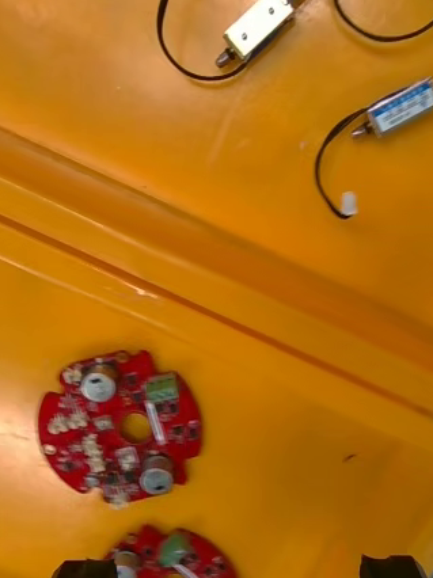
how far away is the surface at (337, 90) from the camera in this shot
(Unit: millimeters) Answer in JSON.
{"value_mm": 251}

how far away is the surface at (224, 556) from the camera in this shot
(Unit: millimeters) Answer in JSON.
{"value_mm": 322}

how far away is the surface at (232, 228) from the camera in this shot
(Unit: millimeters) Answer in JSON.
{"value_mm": 273}

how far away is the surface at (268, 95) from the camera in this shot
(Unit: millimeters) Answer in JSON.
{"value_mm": 255}

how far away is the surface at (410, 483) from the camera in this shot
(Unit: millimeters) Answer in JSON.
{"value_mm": 258}

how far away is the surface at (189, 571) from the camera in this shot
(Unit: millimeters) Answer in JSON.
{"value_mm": 321}

